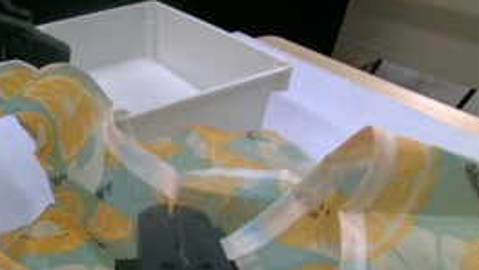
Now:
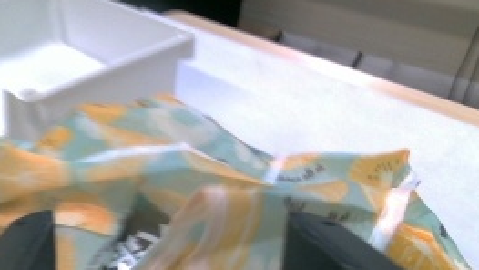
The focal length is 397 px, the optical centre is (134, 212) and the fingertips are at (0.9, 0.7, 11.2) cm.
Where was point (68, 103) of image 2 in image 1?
[157, 125]
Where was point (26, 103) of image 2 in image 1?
[117, 120]
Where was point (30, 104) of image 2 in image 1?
[120, 122]
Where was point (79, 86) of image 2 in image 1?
[171, 109]
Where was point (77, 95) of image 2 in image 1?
[167, 119]
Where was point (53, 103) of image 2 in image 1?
[143, 124]
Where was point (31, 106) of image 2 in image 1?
[122, 124]
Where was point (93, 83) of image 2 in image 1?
[186, 107]
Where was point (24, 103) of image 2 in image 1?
[116, 120]
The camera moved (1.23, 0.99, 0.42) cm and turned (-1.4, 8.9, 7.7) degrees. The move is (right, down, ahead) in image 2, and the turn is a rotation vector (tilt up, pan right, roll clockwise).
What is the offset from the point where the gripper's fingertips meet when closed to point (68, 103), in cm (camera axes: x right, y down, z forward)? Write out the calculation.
Same point in image 1: (157, 125)
Lens distortion: small
Corrected for the turn = (157, 125) rotated by (1.4, -8.9, -7.7) degrees = (83, 116)
Parallax in x = 83 - 68 = 15 px
Pixels from centre = 83 - 134 = -51 px
Depth = (focal length · move right - pixels from centre · move ahead) / parallax = (397 · 1.23 - (-51) · 0.42) / 15 = (488.31 - (-21.42)) / 15 = 509.73 / 15 = 34.0 cm
Right of the camera = (x - centre x) · depth / focal length = (68 - 134) · 34.0 / 397 = -5.7 cm
Down from the camera = (y - centre y) · depth / focal length = (103 - 212) · 34.0 / 397 = -9.3 cm
Offset = (right, down, depth) - fingertips = (-5.7, -9.3, 34.0) - (0.9, 0.7, 11.2) = (-6.6, -10.0, 22.8) cm
Between the fingers? no
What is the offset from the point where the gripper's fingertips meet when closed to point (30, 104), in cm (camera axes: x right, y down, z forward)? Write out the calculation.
Same point in image 1: (120, 122)
Lens distortion: small, but the point shifts too little to triangulate reliably
Depth ≈ 31.6 cm
Right of the camera = (x - centre x) · depth / focal length = (30 - 134) · 31.6 / 397 = -8.3 cm
Down from the camera = (y - centre y) · depth / focal length = (104 - 212) · 31.6 / 397 = -8.6 cm
Offset = (right, down, depth) - fingertips = (-8.3, -8.6, 31.6) - (0.9, 0.7, 11.2) = (-9.2, -9.3, 20.4) cm
Between the fingers? no
